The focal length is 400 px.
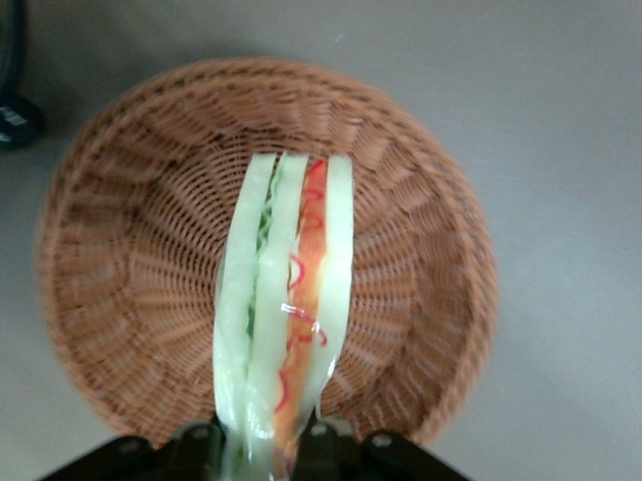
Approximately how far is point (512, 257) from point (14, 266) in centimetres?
37.4

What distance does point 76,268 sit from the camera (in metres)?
0.252

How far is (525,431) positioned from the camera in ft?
1.003

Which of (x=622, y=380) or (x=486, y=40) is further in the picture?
(x=622, y=380)

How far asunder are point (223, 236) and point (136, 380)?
11.8 cm

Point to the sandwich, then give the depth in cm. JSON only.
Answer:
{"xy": [285, 303], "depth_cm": 12.6}

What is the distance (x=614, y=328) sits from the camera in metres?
0.284

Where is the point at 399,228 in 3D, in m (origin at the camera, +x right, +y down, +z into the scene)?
(0.052, -0.008, 0.263)

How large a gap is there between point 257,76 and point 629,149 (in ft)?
0.799

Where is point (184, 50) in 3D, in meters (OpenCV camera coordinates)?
(-0.091, -0.127, 0.264)

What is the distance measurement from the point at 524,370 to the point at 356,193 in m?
0.188

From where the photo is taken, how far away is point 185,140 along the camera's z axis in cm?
24.8

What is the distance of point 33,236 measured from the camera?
298 millimetres

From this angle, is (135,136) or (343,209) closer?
(343,209)

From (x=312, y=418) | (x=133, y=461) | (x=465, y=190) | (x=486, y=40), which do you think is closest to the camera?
(x=133, y=461)

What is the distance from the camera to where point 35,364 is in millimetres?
322

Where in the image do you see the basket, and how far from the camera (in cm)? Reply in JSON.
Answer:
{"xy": [128, 252], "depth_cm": 27.2}

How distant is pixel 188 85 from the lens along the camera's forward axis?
0.216m

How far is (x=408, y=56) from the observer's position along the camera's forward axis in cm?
25.6
